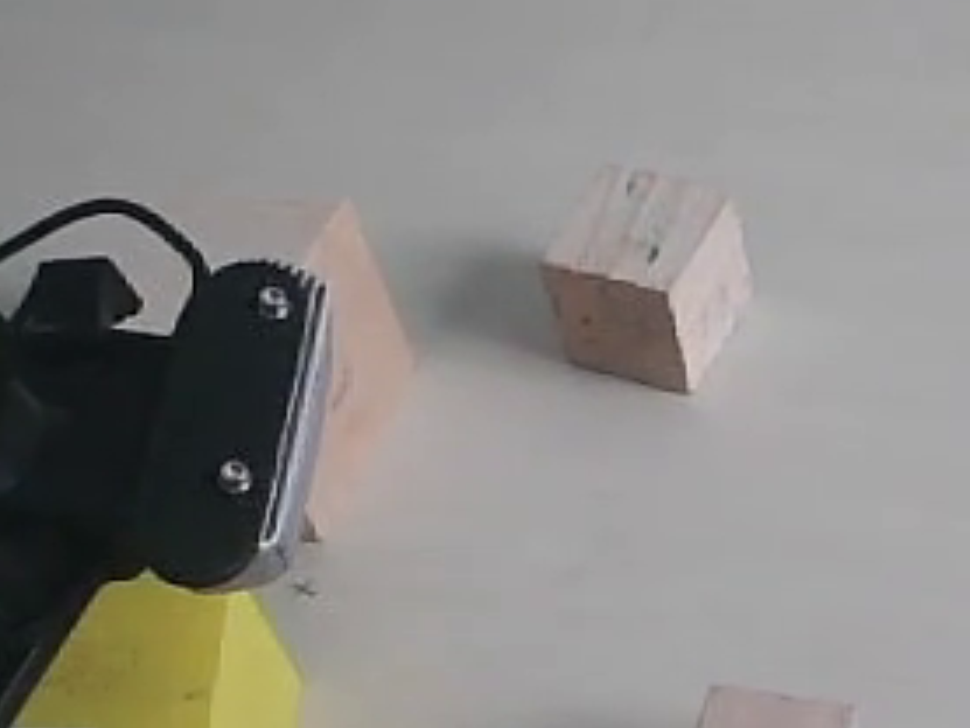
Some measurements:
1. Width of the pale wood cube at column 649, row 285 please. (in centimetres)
Roughly 7.1 centimetres
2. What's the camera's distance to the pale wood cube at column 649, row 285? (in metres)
Roughly 0.541 metres
